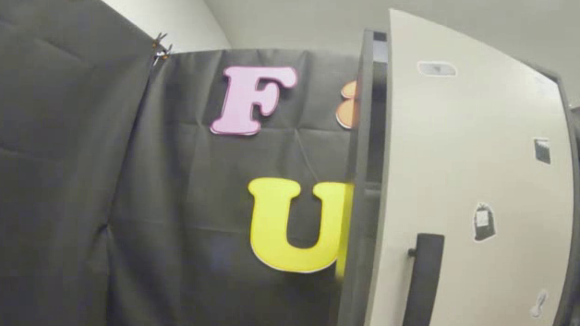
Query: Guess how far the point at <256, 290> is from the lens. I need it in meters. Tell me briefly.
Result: Looking through the camera, the point at <256, 290> is about 0.845 meters away.
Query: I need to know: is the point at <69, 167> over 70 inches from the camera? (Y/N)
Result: N.
